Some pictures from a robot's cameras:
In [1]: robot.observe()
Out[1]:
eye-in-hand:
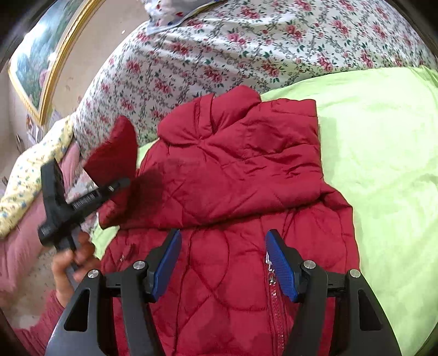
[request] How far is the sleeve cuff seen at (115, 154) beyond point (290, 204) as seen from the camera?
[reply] 32 millimetres
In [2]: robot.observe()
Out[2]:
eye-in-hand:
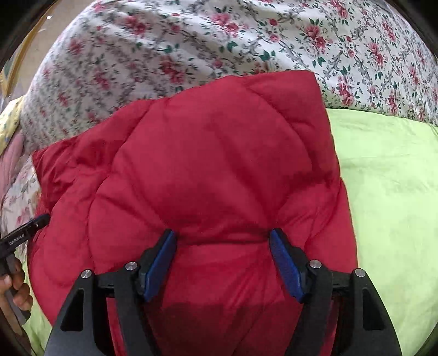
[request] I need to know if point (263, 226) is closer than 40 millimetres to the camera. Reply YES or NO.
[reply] NO
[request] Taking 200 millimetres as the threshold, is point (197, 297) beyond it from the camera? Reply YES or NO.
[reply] NO
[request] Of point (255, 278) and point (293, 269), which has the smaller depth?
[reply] point (293, 269)
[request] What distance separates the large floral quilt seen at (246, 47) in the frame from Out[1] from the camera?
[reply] 291 millimetres
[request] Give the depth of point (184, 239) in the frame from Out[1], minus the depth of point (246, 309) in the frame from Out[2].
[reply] 161 millimetres
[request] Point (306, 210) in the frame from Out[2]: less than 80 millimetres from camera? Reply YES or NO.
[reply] NO
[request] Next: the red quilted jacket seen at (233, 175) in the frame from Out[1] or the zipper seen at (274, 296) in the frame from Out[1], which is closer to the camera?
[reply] the zipper
